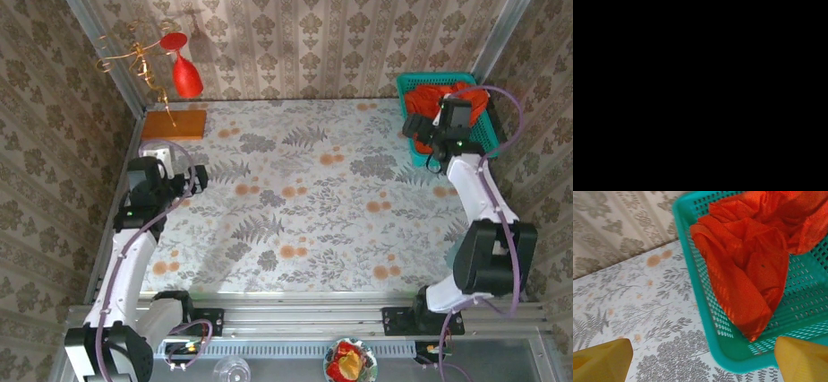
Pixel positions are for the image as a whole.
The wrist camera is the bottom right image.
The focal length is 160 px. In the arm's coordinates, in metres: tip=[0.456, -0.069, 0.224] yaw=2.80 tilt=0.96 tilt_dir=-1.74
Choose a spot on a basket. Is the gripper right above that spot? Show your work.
Basket: pixel (732, 355)
Where the gripper would land: (723, 357)
Error right in the picture ≈ 0.010 m
Error up in the picture ≈ 0.002 m
Picture right, in the arm's axes = (cos(yaw), sin(yaw)) = (cos(2.80), sin(2.80)) = (-0.942, 0.335)
Picture up, in the arm's axes = (-sin(yaw), cos(yaw)) = (-0.335, -0.942)
Move = error right × picture right + error up × picture up = 0.010 × (-0.942, 0.335) + 0.002 × (-0.335, -0.942) = (-0.010, 0.001) m
Goal = tip + move = (0.456, -0.069) + (-0.010, 0.001) = (0.446, -0.068) m
Length of the move = √((-0.010)² + 0.001²) = 0.010 m
Lined up (within 0.02 m)? 0.010 < 0.02, so yes
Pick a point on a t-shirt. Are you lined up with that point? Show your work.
T-shirt: pixel (748, 258)
Where the gripper would land: (723, 357)
Error right in the picture ≈ 0.059 m
Error up in the picture ≈ 0.195 m
Picture right, in the arm's axes = (cos(yaw), sin(yaw)) = (cos(2.80), sin(2.80)) = (-0.942, 0.335)
Picture up, in the arm's axes = (-sin(yaw), cos(yaw)) = (-0.335, -0.942)
Move = error right × picture right + error up × picture up = 0.059 × (-0.942, 0.335) + 0.195 × (-0.335, -0.942) = (-0.121, -0.164) m
Goal = tip + move = (0.456, -0.069) + (-0.121, -0.164) = (0.335, -0.233) m
Length of the move = √((-0.121)² + (-0.164)²) = 0.204 m
Lined up (within 0.02 m)? 0.204 ≥ 0.02, so no
